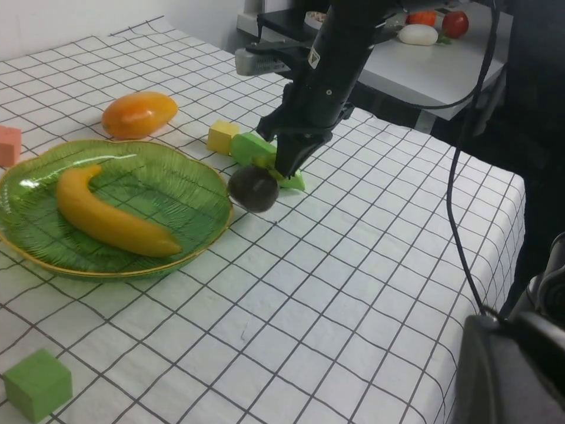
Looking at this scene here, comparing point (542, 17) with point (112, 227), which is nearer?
point (112, 227)

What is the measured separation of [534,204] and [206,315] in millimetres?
1441

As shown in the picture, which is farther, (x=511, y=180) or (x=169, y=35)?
(x=169, y=35)

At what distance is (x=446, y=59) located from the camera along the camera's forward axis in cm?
158.2

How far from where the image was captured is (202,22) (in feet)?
4.379

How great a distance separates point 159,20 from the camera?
47.49 inches

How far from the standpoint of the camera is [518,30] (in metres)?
1.530

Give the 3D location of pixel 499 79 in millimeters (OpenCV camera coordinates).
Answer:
(659, -404, 1611)

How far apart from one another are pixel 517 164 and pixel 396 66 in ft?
1.842

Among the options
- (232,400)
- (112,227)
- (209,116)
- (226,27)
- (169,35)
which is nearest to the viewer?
(232,400)

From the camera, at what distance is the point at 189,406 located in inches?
18.03

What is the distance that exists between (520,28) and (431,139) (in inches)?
28.86

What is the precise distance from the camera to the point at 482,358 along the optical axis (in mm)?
98

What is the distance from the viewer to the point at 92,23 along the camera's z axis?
3.486ft

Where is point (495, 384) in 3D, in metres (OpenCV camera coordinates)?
(0.036, 0.029, 0.089)

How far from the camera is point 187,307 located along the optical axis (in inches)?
21.64

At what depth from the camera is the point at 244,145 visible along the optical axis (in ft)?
2.574

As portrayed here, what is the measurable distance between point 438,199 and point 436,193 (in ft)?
0.068

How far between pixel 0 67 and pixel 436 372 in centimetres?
83.0

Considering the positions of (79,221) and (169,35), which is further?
(169,35)

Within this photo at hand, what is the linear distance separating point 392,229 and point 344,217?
0.233 ft

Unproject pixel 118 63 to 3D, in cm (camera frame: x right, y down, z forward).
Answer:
(-31.0, -28.0, 101.9)

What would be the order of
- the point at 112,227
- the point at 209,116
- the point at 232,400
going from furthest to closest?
the point at 209,116, the point at 112,227, the point at 232,400
